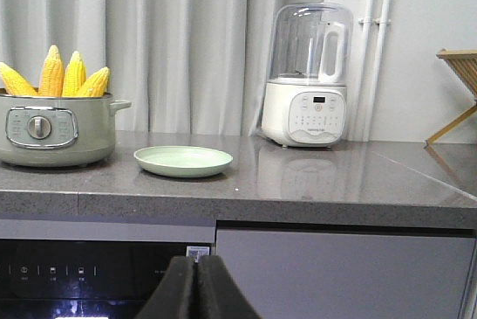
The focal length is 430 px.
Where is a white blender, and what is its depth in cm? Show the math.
Pixel: (305, 79)
Edge pixels: (301, 146), (309, 4)
Apparent size = √((309 - 301)² + (146 - 4)²) = 142 px
True size ≈ 36.4 cm
Depth = focal length × true size / apparent size = 430 × 36.4 / 142 = 110.2 cm
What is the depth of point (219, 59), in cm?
128.3
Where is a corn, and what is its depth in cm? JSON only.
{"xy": [57, 74], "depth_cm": 93.2}
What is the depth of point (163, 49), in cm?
127.8
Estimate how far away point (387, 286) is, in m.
0.78
